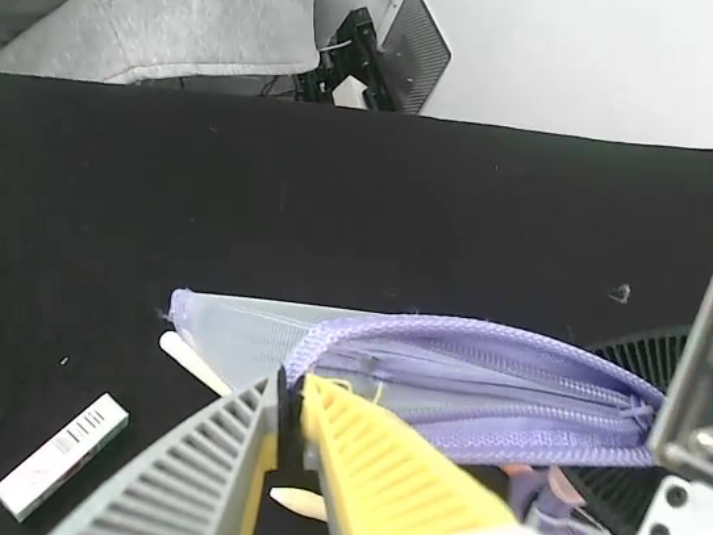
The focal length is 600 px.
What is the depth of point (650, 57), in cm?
73.6
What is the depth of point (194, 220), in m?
0.371
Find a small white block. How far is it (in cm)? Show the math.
Pixel: (61, 454)
Edges: (48, 440), (76, 471)
Span in pixels = sqrt((76 - 48)**2 + (471 - 440)**2) = 42 px
Real span ~ 1.9 cm
Distance from the camera = focal length * real span / span in pixels = 600 * 1.9 / 42 = 27.1 cm
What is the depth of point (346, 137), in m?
0.449
